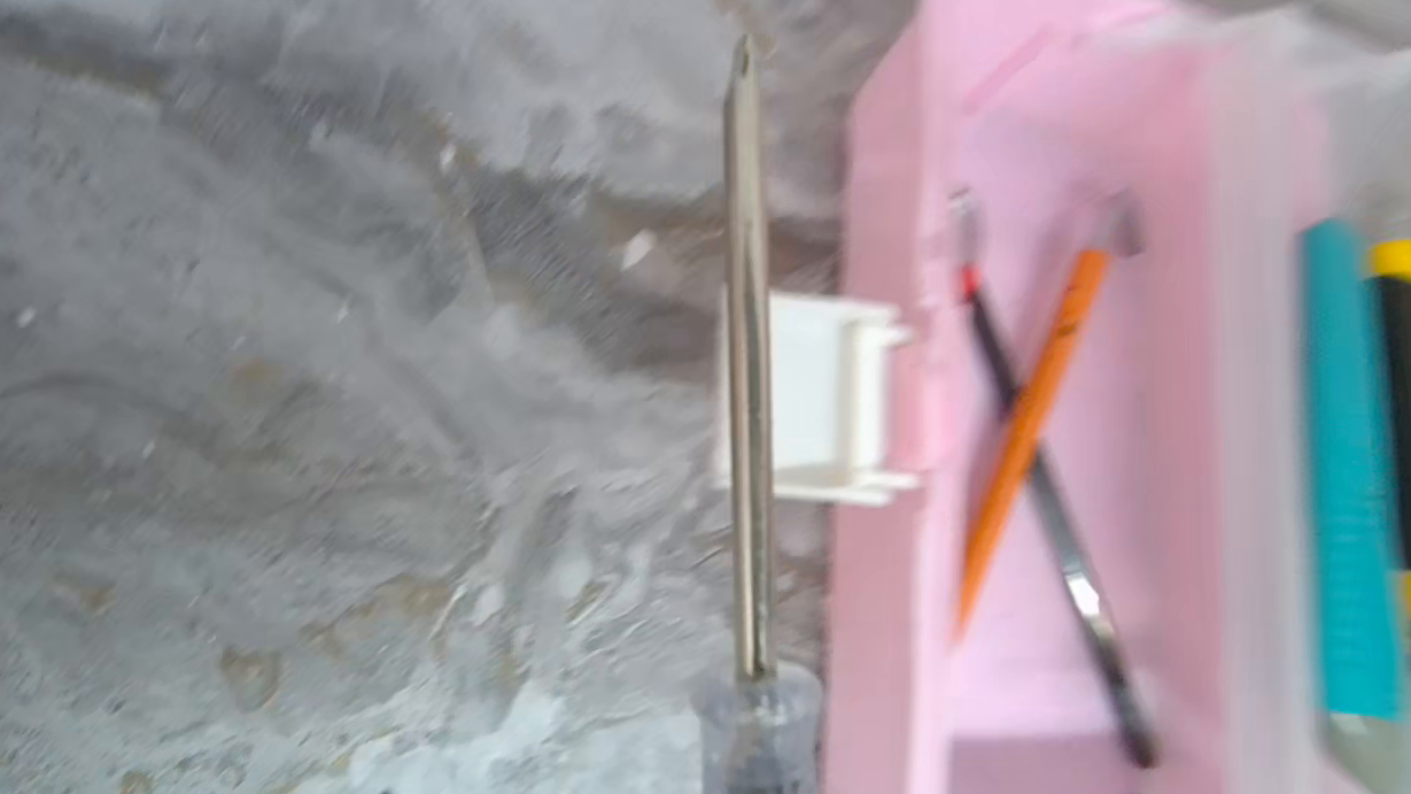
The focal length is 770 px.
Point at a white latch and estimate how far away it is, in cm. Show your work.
Position in the image: (822, 407)
Endpoints: (842, 298), (845, 502)
Span in the image = sqrt((845 - 842)^2 + (502 - 298)^2) = 204 px
True span ≈ 5.0 cm
Depth = focal length * true span / span in the image = 770 * 5.0 / 204 = 18.9 cm
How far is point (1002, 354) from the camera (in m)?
0.284
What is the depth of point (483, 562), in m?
0.225
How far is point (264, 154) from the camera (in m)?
0.219
